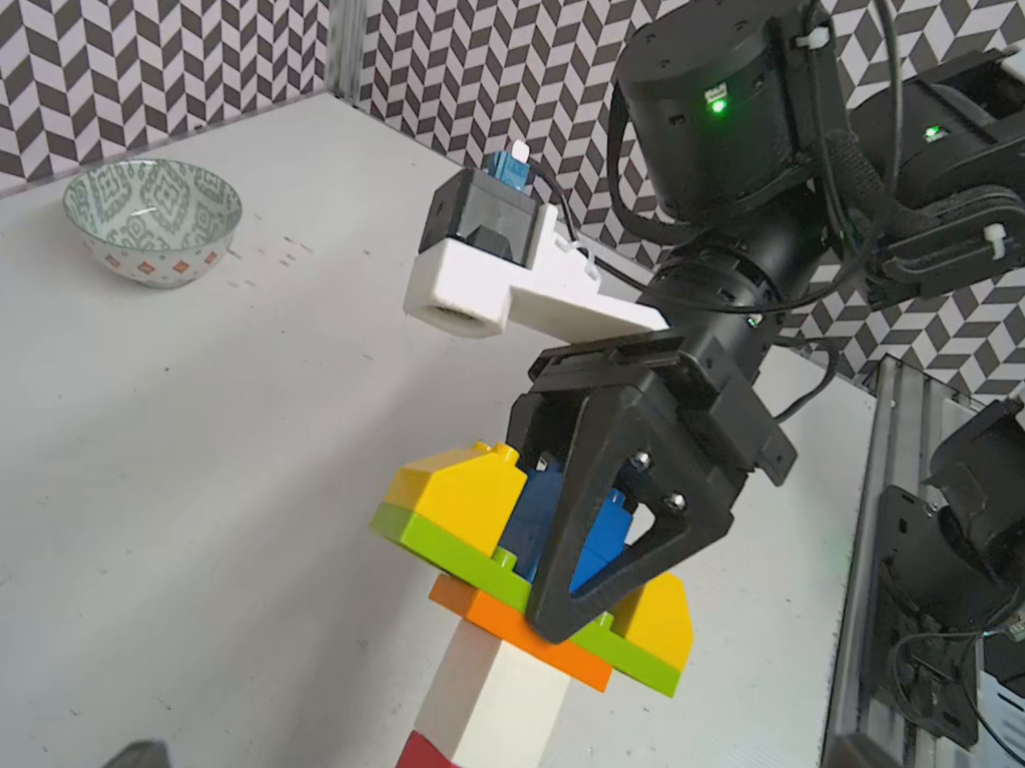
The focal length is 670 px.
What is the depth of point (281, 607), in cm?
36.1
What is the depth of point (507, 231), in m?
0.233
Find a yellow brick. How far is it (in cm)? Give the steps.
Position in the image: (462, 488)
Edges: (422, 460), (512, 508)
Size in the image = √((512 - 422)² + (508 - 460)²) = 102 px
True size ≈ 3.4 cm
Distance = focal length × true size / size in the image = 670 × 3.4 / 102 = 22.3 cm
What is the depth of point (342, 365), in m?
0.498
